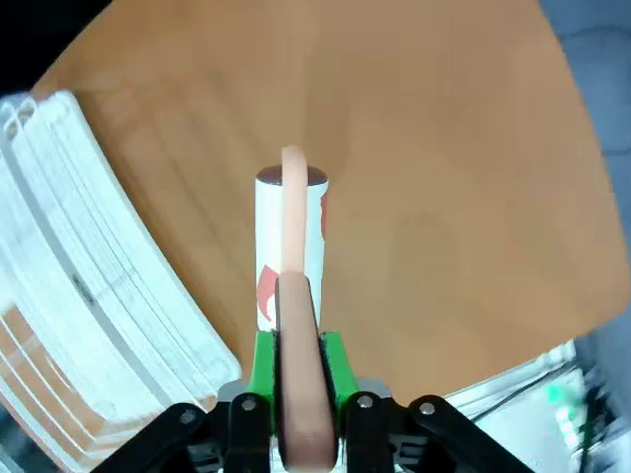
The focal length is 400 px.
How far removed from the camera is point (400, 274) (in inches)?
16.25

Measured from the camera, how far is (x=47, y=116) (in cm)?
40.6

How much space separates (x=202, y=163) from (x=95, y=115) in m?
0.153

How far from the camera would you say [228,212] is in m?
0.419

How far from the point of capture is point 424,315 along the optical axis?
426mm

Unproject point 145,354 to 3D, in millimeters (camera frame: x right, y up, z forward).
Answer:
(-242, -165, 512)

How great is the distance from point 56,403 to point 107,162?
54.1cm

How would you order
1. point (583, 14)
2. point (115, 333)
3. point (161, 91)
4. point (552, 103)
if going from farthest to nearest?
point (583, 14), point (115, 333), point (161, 91), point (552, 103)

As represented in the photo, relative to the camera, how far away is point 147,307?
478 millimetres

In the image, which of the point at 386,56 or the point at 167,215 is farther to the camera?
the point at 167,215

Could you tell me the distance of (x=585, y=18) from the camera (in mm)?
922

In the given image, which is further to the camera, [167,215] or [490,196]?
[167,215]

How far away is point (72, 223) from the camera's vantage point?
0.456 meters

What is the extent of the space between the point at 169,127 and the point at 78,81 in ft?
0.475

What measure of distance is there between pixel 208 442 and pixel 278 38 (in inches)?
13.83

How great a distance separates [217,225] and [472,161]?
27.4 centimetres

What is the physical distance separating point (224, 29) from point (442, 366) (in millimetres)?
447

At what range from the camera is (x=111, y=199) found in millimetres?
428

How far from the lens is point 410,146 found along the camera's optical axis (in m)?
0.366

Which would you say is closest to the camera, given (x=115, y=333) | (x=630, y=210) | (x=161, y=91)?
(x=161, y=91)

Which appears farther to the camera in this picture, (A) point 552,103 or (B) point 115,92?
(B) point 115,92

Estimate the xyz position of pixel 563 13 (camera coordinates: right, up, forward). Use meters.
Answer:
(0.781, 0.714, 0.937)

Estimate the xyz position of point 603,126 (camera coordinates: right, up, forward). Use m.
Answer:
(0.942, 0.371, 1.027)
